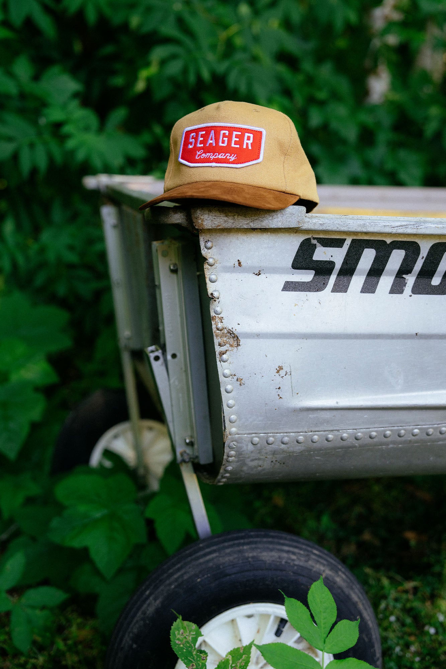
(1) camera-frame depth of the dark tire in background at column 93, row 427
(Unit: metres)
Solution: 1.70 metres.
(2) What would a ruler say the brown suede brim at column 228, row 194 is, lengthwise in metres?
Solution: 0.22 metres.
